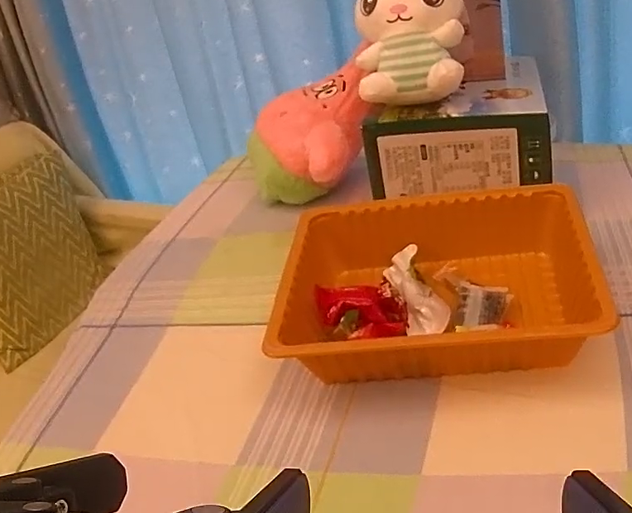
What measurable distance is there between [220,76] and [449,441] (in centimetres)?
102.9

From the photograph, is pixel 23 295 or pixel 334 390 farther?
pixel 23 295

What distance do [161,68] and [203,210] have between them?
0.644m

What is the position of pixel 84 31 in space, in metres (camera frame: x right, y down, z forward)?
(-0.587, -0.558, 1.394)

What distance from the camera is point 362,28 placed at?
681mm

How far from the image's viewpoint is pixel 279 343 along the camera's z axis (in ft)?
1.580

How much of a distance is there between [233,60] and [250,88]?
0.073 m

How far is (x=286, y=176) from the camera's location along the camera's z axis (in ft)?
2.561

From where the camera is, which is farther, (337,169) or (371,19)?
(337,169)

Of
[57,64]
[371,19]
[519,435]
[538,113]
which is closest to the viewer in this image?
[519,435]

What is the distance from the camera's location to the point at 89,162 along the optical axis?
1.626m

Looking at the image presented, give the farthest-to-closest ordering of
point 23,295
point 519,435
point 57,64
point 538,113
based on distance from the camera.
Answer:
point 57,64 > point 23,295 > point 538,113 > point 519,435

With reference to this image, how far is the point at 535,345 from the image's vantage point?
448 millimetres

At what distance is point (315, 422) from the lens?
487mm

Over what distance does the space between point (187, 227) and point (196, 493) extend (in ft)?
1.502

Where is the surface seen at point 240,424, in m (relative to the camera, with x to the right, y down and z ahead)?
(-0.066, 0.138, 0.503)

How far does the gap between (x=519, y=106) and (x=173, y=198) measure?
1.105 meters

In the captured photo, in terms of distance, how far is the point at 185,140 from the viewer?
146.2cm

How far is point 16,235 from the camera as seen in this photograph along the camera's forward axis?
1300 millimetres

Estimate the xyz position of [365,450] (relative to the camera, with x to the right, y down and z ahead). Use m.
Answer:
(0.035, 0.145, 0.449)

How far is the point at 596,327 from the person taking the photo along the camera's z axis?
413 millimetres

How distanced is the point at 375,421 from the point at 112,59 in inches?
49.26
